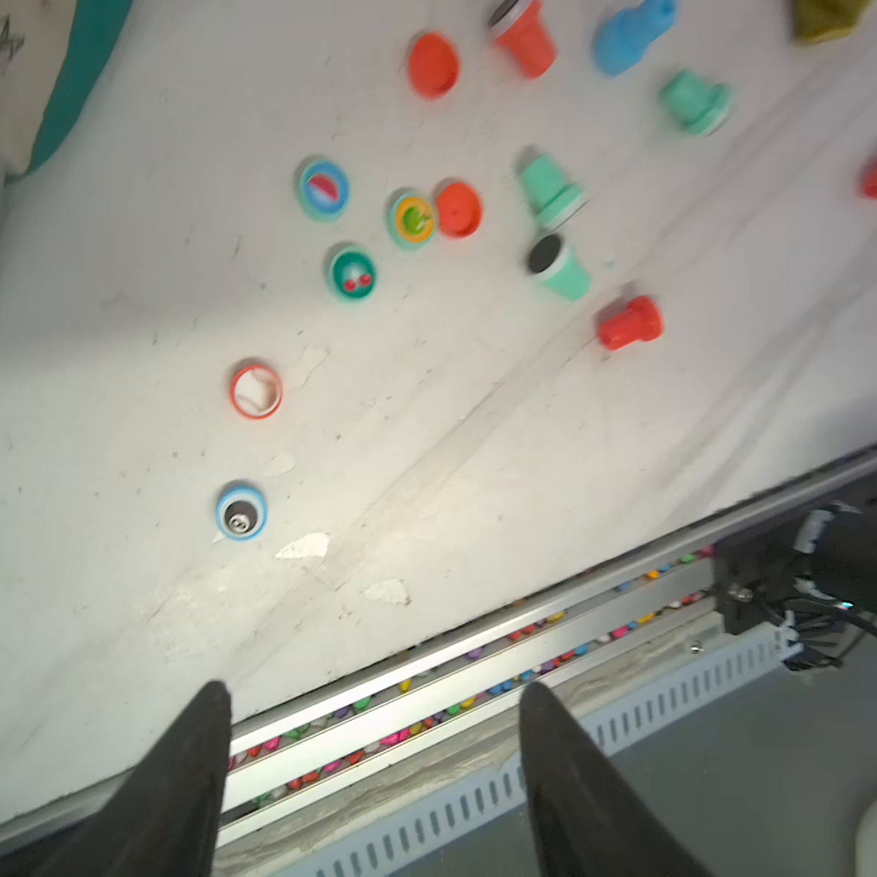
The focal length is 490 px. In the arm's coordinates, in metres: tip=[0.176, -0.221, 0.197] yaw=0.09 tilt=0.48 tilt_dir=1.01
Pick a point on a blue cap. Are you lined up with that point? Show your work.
Blue cap: pixel (240, 510)
Where the gripper would land: (281, 501)
Offset right in the picture ≈ -0.021 m
Offset up in the picture ≈ -0.002 m
Picture right, in the arm's axes = (cos(yaw), sin(yaw)) = (cos(0.09), sin(0.09)) = (0.996, 0.090)
Picture up, in the arm's axes = (-sin(yaw), cos(yaw)) = (-0.090, 0.996)
Move = offset right · picture right + offset up · picture up = -0.021 · (0.996, 0.090) + (-0.002) · (-0.090, 0.996) = (-0.021, -0.004) m
Goal = tip + move = (0.176, -0.221) + (-0.021, -0.004) = (0.155, -0.225) m
Length of the move = √((-0.021)² + (-0.004)²) = 0.021 m
Lined up (within 0.02 m)? 0.021 ≥ 0.02, so no
